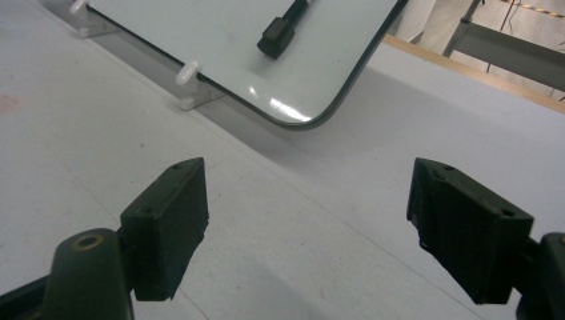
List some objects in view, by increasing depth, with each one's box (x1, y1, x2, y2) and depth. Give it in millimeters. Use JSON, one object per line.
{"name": "black tool", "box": [408, 159, 565, 320], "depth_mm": 86}
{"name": "white glossy board", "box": [89, 0, 406, 125], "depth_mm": 199}
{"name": "black tool", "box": [257, 0, 313, 60], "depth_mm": 199}
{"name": "white plastic clip", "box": [176, 61, 224, 111], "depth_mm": 244}
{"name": "white plastic clip", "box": [69, 0, 119, 39], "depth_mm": 309}
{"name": "gray metal frame", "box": [442, 0, 565, 91], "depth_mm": 1358}

